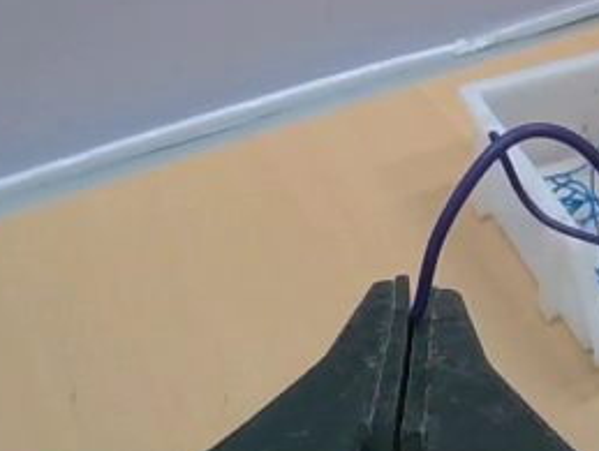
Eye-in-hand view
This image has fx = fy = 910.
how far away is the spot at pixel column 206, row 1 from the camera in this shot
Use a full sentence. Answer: The range from the camera to the spot at pixel column 206, row 1 is 0.608 metres.
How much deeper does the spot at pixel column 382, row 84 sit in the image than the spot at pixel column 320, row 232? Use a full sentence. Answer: How much farther the spot at pixel column 382, row 84 is than the spot at pixel column 320, row 232 from the camera: 0.117 metres.
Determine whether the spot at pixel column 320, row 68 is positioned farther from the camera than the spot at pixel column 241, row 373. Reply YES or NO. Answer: YES
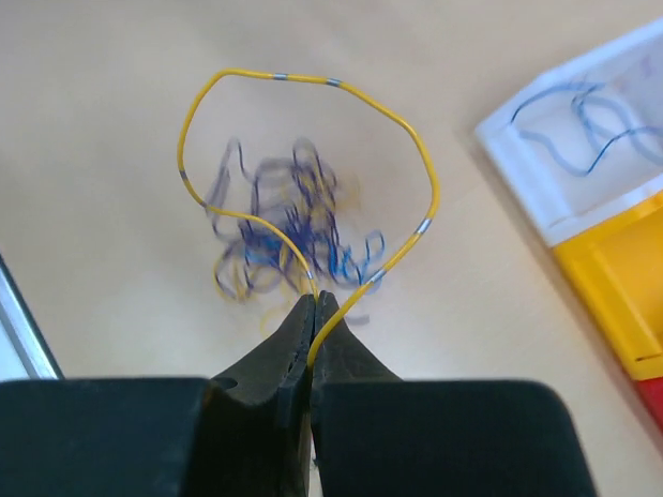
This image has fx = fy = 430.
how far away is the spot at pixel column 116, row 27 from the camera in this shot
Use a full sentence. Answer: The range from the camera to the spot at pixel column 116, row 27 is 0.385 metres.
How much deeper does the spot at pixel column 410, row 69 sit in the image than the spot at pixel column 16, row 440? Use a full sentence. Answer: How much farther the spot at pixel column 410, row 69 is than the spot at pixel column 16, row 440 from the camera: 0.355 metres.
